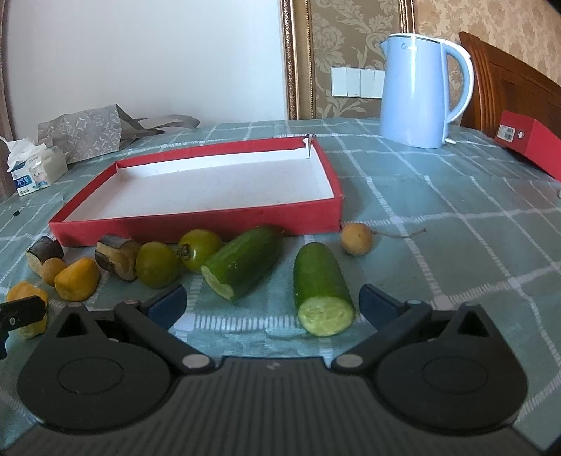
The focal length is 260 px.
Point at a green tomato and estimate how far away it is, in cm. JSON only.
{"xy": [197, 244], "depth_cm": 18.2}
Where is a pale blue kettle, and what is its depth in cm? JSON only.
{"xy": [416, 114], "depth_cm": 42.4}
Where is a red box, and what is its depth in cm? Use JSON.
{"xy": [228, 189], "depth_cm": 31.2}
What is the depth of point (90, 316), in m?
0.066
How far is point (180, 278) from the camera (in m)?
0.193
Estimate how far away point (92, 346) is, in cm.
5.2
